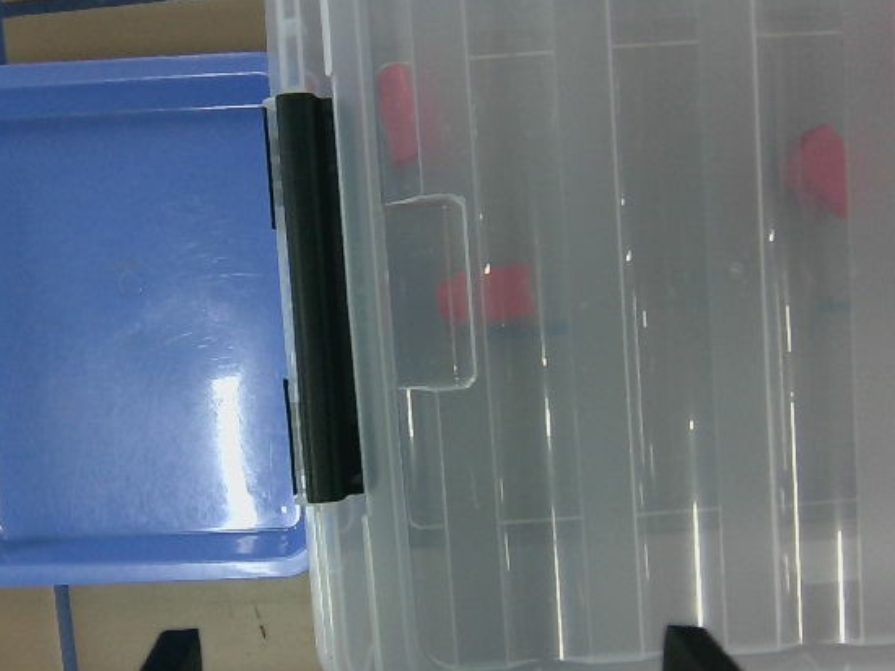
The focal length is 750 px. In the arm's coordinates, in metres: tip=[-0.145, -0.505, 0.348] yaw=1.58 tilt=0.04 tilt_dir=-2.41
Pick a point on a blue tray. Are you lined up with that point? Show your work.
Blue tray: at (100, 328)
Spot straight below the gripper: (410, 411)
Offset right in the picture ≈ -0.208 m
Offset up in the picture ≈ 0.058 m
Picture right, in the arm's axes = (cos(yaw), sin(yaw)) = (cos(1.58), sin(1.58)) = (-0.009, 1.000)
Picture up, in the arm's axes = (-sin(yaw), cos(yaw)) = (-1.000, -0.009)
Move = offset right × picture right + offset up × picture up = -0.208 × (-0.009, 1.000) + 0.058 × (-1.000, -0.009) = (-0.056, -0.209) m
New position = tip + move = (-0.145, -0.505) + (-0.056, -0.209) = (-0.201, -0.714) m
Length of the move = √((-0.056)² + (-0.209)²) = 0.216 m
Lined up (within 0.02 m)? 0.216 ≥ 0.02, so no
